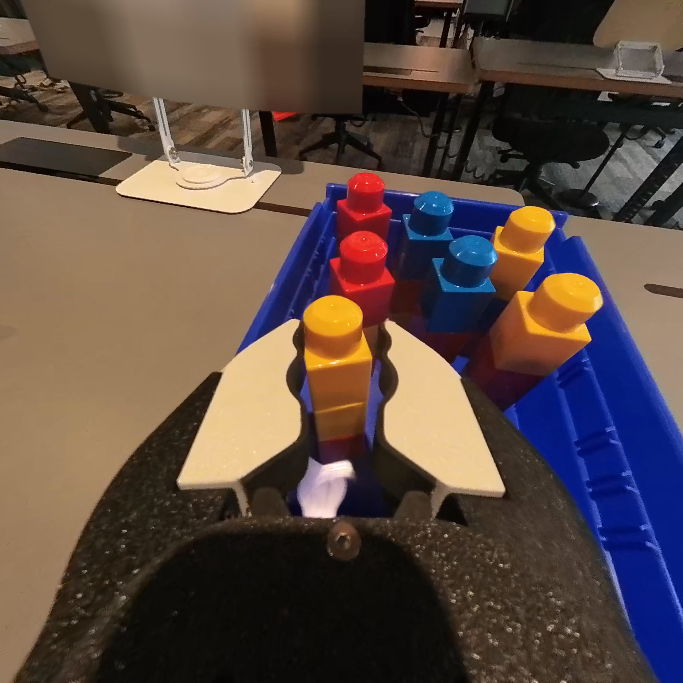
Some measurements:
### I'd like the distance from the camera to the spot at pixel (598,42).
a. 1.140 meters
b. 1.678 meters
a

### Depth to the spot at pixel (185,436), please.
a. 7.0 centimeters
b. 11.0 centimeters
a

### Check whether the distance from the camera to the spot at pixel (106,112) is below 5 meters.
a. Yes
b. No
a

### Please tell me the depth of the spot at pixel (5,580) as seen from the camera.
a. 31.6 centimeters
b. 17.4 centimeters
b

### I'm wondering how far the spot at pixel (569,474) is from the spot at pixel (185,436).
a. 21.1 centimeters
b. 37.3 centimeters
a

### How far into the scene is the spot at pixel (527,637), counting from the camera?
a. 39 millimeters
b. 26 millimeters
a

